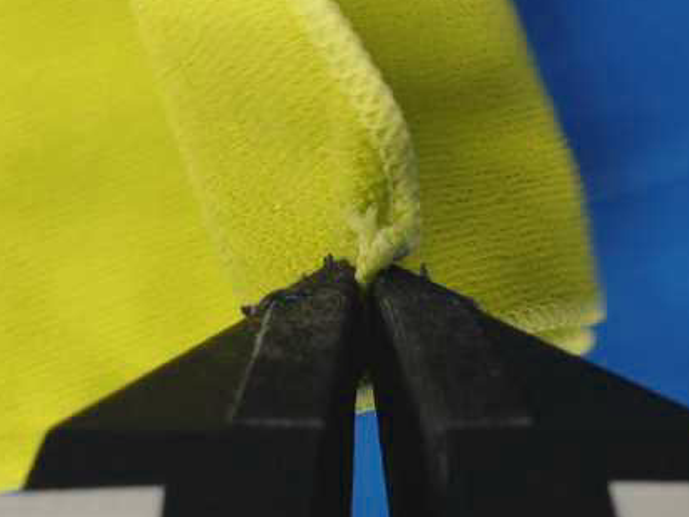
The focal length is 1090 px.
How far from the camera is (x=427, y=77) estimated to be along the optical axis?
0.684 feet

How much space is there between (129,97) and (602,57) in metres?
0.110

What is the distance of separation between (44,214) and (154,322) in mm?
34

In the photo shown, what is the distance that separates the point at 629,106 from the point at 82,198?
0.127 m

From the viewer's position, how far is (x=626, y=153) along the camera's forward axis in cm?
25.3

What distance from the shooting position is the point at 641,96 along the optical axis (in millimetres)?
254

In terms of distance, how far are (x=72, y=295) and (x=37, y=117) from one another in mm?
40

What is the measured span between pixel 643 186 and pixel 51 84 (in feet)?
0.448

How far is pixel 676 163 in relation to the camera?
25.4 centimetres

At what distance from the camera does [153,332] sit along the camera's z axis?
231 mm

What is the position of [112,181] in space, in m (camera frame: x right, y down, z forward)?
(-0.050, -0.017, 0.236)

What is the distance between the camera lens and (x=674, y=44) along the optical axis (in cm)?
25.5

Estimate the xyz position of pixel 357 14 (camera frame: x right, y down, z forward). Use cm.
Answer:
(0.2, -4.7, 21.0)

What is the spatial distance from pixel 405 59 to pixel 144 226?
69 mm

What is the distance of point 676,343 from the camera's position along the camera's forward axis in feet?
0.825

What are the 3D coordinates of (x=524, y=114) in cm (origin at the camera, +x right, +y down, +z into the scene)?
(3.4, -2.8, 20.9)

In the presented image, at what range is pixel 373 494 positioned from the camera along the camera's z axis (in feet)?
0.812

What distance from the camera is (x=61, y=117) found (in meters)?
0.237
